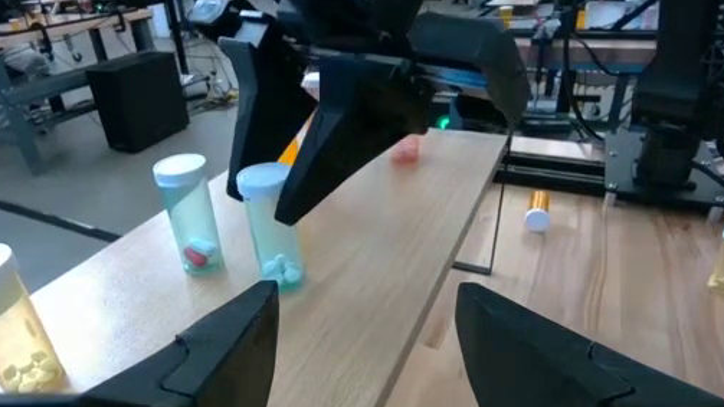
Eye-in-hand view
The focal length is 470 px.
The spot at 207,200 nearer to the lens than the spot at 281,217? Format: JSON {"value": false}
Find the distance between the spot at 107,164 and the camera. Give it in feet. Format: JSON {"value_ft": 9.9}
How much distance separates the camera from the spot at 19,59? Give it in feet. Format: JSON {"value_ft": 10.0}
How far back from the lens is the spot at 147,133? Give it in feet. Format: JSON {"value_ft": 10.6}
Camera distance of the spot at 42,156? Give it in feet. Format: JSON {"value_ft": 10.6}
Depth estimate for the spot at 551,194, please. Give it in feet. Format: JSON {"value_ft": 2.0}
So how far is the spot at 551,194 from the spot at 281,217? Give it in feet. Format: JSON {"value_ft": 1.6}
